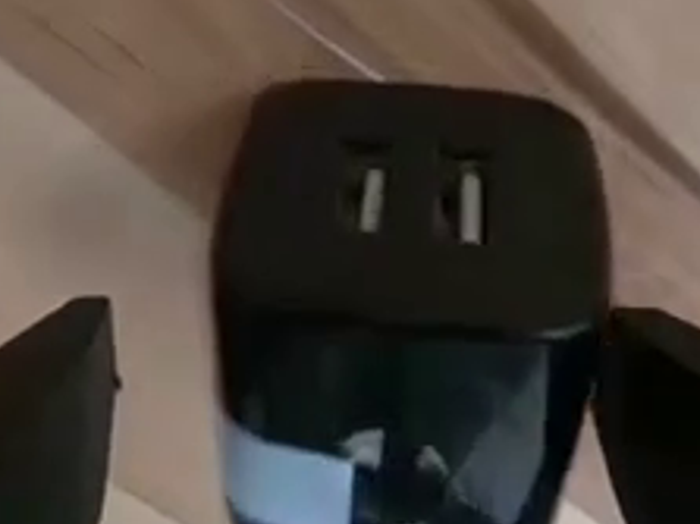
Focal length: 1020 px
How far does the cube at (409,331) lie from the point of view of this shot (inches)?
3.4 in
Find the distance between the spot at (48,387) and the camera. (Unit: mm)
83 mm
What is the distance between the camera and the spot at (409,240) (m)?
0.091 m
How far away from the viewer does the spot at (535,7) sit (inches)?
3.7 in
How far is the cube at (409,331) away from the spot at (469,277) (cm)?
0.7 cm
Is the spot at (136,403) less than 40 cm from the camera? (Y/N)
Y
